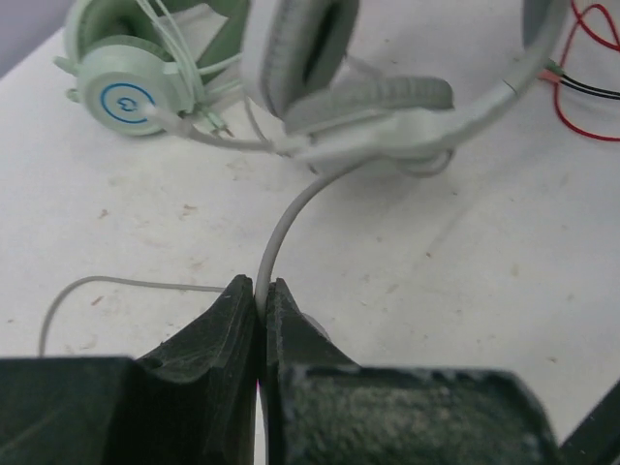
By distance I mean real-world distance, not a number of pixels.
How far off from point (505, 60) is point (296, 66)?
0.826ft

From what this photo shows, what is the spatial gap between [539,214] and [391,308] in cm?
14.6

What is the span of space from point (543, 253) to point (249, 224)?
0.824 ft

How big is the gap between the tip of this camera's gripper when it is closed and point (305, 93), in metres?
0.189

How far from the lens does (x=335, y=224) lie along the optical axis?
0.384m

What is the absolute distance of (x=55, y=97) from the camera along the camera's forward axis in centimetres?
49.3

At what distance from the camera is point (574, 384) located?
31.6cm

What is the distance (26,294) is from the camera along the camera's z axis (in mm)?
403

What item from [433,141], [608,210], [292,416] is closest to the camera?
[292,416]

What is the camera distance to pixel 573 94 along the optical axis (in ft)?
1.300

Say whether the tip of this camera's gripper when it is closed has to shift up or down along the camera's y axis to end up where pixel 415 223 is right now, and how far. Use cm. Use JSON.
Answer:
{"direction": "up", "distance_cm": 2.7}

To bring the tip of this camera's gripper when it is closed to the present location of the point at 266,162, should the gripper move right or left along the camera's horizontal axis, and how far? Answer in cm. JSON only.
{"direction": "left", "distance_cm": 2.6}

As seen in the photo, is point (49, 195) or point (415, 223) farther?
point (49, 195)

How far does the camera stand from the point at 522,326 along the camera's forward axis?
1.095 ft

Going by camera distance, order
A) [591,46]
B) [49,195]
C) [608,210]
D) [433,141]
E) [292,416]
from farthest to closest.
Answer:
[49,195] > [591,46] > [608,210] > [433,141] > [292,416]

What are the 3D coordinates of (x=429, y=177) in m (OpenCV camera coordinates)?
(0.107, -0.049, 0.387)

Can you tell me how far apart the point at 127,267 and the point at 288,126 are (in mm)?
227

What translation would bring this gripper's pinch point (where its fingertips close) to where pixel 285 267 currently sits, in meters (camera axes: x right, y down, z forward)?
(-0.006, 0.013, 0.228)

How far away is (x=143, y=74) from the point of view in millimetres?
376

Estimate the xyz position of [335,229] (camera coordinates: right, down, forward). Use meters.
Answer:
(0.022, -0.003, 0.383)

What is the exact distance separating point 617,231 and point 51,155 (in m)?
0.561

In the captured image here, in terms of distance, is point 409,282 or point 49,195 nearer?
point 409,282

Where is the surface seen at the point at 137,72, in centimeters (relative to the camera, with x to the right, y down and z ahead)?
(-15.9, -14.7, 37.3)

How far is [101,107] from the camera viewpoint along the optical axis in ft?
1.308

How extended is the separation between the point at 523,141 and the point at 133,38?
36.9 centimetres

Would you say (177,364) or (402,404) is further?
(177,364)

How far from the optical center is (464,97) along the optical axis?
411 mm
